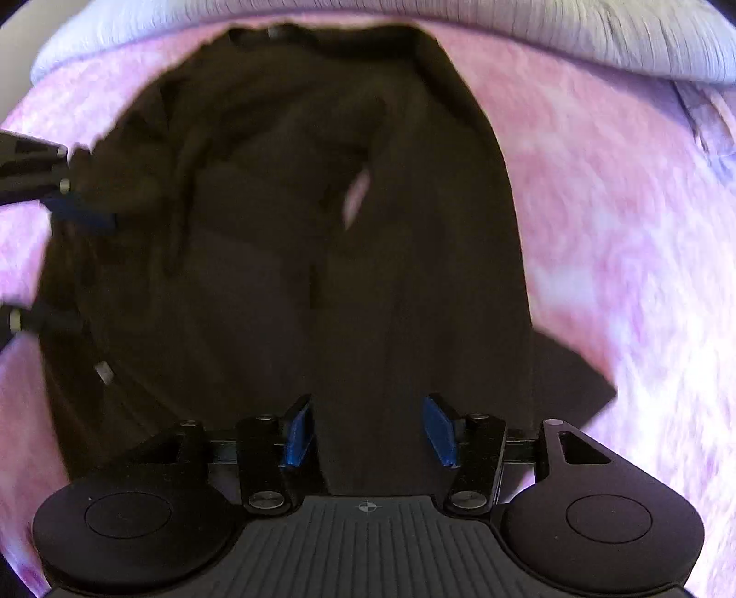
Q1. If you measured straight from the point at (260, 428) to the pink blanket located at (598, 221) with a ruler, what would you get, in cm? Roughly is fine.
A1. My estimate is 26 centimeters.

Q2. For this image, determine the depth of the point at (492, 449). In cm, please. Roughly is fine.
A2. Roughly 7 centimeters from the viewpoint.

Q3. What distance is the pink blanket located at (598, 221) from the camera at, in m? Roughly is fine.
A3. I'd estimate 0.20 meters.

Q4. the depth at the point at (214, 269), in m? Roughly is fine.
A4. The camera is 0.17 meters from the point at (214, 269).

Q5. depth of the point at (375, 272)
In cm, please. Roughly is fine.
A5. About 16 centimeters from the camera.

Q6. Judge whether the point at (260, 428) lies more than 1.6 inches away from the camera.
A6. Yep

